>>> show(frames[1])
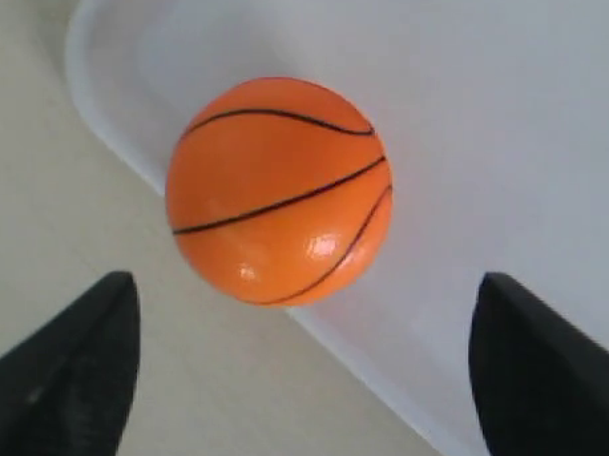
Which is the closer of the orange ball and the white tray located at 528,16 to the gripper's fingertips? The orange ball
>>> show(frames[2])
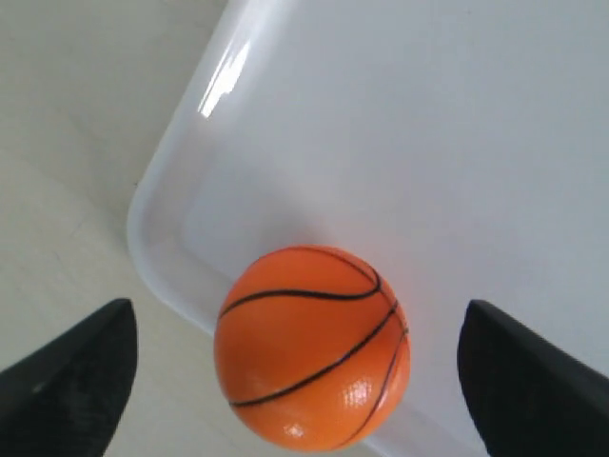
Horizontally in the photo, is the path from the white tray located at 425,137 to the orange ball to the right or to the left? Left
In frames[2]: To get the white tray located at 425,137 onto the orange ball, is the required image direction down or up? Down
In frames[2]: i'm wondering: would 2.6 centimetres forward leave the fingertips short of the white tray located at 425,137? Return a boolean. True
